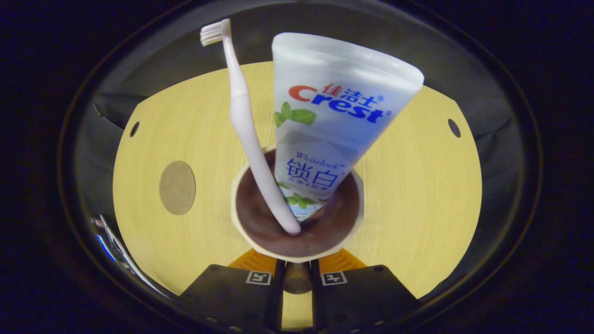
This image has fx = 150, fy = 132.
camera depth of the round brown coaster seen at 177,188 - 17.8 centimeters
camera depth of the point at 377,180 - 17.2 centimeters
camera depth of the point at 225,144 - 18.3 centimeters
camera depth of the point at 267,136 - 18.8 centimeters
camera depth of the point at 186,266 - 15.9 centimeters
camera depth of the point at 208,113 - 19.6 centimeters
